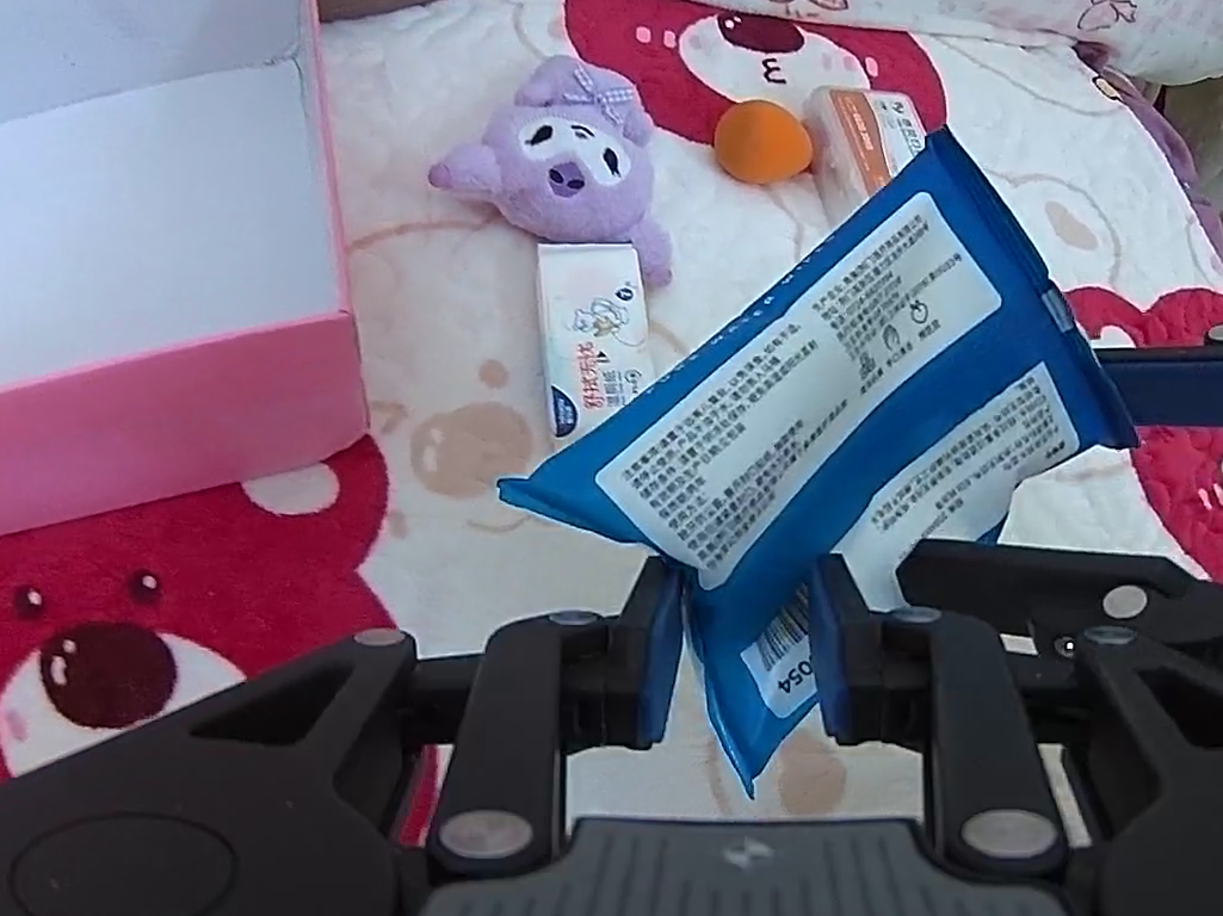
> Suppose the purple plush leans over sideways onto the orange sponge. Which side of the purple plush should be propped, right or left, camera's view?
right
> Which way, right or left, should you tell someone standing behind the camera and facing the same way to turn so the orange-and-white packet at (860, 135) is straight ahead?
right
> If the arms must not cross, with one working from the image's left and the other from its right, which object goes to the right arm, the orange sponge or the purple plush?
the orange sponge
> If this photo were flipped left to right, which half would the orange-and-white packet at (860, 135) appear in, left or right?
left
